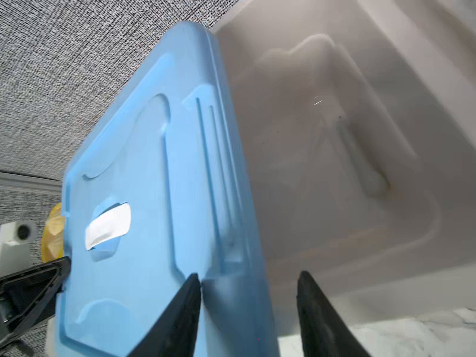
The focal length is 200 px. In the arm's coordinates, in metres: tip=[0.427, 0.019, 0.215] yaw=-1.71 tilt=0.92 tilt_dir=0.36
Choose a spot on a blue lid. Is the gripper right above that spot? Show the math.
Blue lid: pixel (158, 158)
Going straight down, the gripper lands at: (242, 285)
Offset right in the picture: about -0.068 m
Offset up in the picture: about 0.071 m
Picture right, in the arm's axes = (cos(yaw), sin(yaw)) = (cos(-1.71), sin(-1.71)) = (-0.139, -0.990)
Picture up, in the arm's axes = (-sin(yaw), cos(yaw)) = (0.990, -0.139)
Move = offset right * picture right + offset up * picture up = -0.068 * (-0.139, -0.990) + 0.071 * (0.990, -0.139) = (0.080, 0.057) m
New position = tip + move = (0.427, 0.019) + (0.080, 0.057) = (0.507, 0.076) m
Distance to move = sqrt(0.080^2 + 0.057^2) = 0.098 m
Lined up (within 0.02 m)? 0.098 >= 0.02, so no
